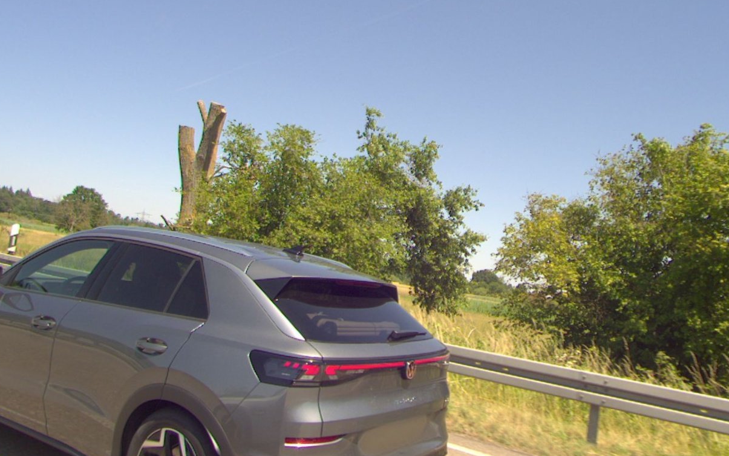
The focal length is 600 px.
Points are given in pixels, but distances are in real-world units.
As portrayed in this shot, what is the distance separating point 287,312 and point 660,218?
1319 centimetres

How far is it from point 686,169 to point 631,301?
4.72m

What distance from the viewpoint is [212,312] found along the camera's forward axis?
11.3 feet

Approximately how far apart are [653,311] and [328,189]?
899cm

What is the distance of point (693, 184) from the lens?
40.5 feet

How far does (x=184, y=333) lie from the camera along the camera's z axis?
9.88 feet

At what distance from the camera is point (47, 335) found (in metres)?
3.56

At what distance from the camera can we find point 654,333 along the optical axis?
14.6 metres

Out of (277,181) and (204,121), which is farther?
(204,121)

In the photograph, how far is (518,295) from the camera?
15.9 meters

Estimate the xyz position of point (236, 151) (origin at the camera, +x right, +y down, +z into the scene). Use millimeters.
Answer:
(-3836, -2210, 18533)

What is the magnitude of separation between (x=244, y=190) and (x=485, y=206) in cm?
1272

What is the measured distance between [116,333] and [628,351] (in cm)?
1305

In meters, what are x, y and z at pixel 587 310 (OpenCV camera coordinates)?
(5.66, 2.02, 14.72)

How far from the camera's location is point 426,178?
25.4m

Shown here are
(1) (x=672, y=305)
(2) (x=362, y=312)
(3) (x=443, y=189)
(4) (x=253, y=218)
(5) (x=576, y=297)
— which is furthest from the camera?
(3) (x=443, y=189)

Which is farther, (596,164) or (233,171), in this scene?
(233,171)

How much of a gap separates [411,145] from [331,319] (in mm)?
22916

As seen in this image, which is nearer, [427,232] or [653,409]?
[653,409]

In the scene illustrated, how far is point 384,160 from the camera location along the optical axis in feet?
76.5

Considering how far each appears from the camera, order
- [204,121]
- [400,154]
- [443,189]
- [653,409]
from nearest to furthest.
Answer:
1. [653,409]
2. [204,121]
3. [400,154]
4. [443,189]

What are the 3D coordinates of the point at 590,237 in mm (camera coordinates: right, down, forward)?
(6242, 231, 16072)

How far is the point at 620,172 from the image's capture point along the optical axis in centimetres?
1515
